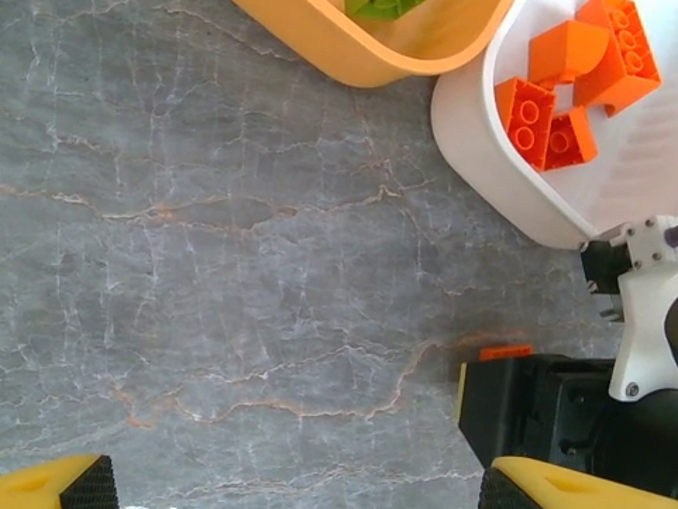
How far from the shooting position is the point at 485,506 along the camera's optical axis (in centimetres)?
9.1

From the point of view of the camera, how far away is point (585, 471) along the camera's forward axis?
0.236 metres

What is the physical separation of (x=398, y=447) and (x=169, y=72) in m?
0.238

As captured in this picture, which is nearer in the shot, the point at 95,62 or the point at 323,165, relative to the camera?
the point at 95,62

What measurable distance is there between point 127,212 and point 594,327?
0.311 meters

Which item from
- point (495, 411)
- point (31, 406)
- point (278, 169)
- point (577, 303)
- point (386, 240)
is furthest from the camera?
point (577, 303)

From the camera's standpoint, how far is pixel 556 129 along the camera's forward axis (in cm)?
34.9

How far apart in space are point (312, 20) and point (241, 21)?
0.191 ft

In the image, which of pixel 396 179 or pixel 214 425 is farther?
pixel 396 179

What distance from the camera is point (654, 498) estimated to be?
7.6cm

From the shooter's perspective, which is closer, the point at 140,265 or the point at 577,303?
the point at 140,265

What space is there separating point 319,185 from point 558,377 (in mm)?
150

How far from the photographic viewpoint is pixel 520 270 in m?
0.362

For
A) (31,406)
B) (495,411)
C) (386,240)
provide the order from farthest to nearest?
(386,240) → (495,411) → (31,406)

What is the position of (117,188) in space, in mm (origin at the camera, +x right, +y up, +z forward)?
(-105, 31, 255)

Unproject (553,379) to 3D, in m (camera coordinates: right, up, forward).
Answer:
(0.089, -0.052, 0.236)

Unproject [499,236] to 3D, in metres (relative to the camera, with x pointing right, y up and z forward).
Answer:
(0.099, 0.011, 0.355)

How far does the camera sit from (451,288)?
33.8cm

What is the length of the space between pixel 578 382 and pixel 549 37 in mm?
219

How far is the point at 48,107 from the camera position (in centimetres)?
24.3

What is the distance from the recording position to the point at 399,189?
1.062 feet

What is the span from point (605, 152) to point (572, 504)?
364 mm

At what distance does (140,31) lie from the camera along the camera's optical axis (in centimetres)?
26.2
